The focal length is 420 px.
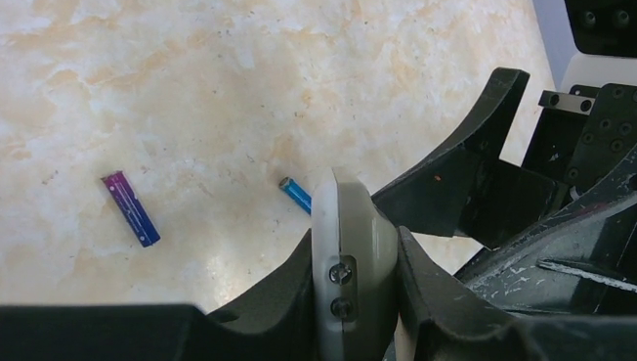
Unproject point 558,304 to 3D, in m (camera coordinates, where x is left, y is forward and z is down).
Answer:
(-0.093, 0.154, 0.048)

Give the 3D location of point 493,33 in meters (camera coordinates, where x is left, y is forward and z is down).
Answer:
(-0.235, 0.544, -0.197)

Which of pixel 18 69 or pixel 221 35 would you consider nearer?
pixel 18 69

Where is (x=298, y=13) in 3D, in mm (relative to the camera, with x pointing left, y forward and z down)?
(15, 338, -133)

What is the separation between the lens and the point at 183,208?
26.3 cm

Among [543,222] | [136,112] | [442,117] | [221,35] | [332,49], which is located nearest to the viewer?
[543,222]

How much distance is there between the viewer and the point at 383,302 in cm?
10.0

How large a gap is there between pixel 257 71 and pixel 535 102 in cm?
47.3

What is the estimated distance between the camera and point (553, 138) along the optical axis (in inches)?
8.60

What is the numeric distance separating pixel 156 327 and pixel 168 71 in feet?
0.851

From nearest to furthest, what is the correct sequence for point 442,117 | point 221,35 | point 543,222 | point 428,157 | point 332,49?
point 543,222, point 428,157, point 221,35, point 332,49, point 442,117

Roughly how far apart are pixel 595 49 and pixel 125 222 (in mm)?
266

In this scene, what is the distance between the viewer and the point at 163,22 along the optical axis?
271 millimetres

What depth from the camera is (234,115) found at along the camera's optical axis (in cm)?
29.2

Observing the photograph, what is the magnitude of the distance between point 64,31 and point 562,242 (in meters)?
0.261

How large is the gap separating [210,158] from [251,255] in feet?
0.225

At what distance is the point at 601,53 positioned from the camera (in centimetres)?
19.9

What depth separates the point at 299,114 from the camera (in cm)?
32.6

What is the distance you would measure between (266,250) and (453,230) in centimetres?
12.8

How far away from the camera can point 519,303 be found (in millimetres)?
148

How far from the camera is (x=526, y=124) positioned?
570mm

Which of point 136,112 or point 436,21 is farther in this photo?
point 436,21
